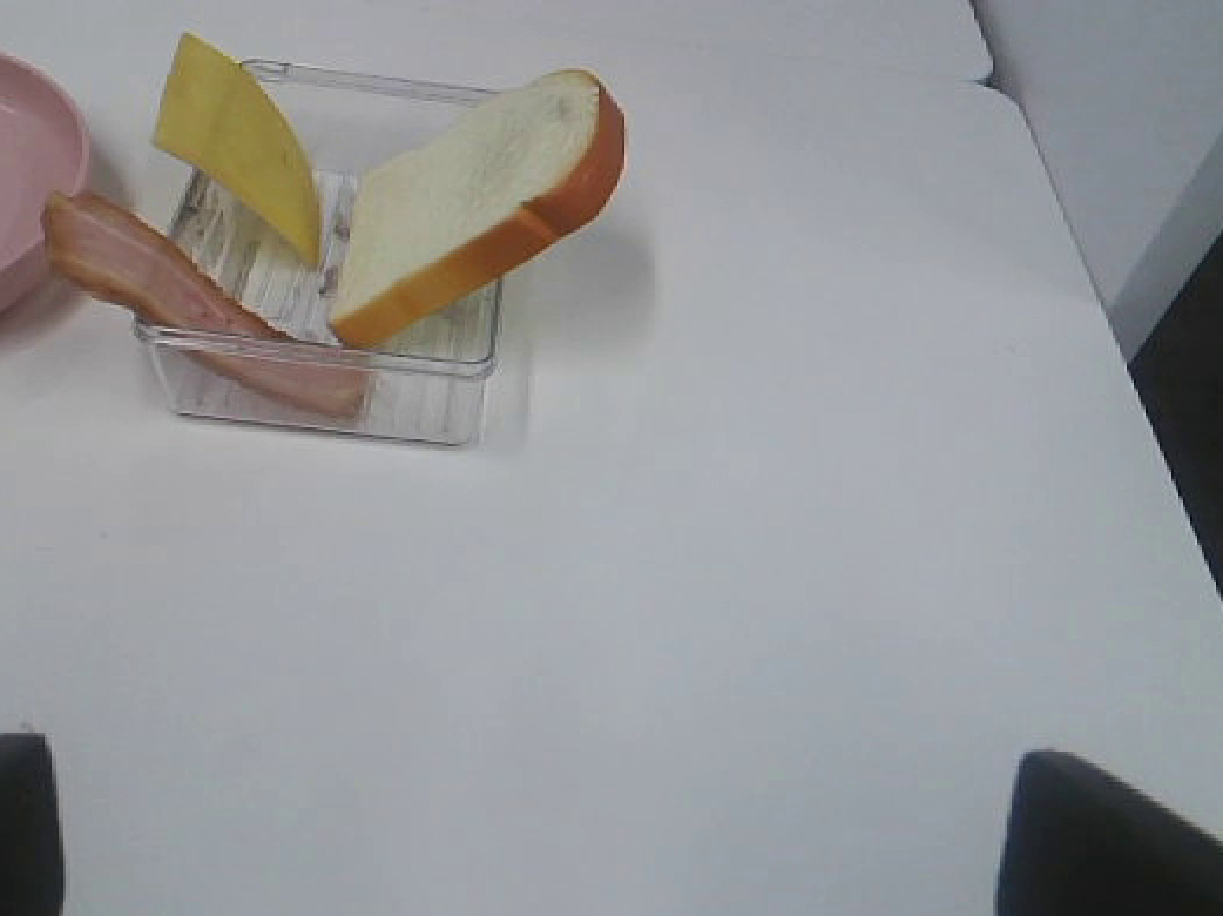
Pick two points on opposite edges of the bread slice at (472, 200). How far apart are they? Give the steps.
Real size ≈ 13.1 cm
Edge pixels: (338, 283), (620, 110)
Size in the image = sqrt((620 - 338)^2 + (283 - 110)^2) = 331 px
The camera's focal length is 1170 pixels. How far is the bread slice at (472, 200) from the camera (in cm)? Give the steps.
Distance = focal length * real size / size in the image = 1170 * 13.1 / 331 = 46.3 cm
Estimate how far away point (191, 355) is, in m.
0.423
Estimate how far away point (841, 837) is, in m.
0.368
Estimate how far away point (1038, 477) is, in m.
0.473
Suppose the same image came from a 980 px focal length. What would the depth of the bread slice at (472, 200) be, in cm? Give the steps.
Distance = focal length * real size / size in the image = 980 * 13.1 / 331 = 38.8 cm
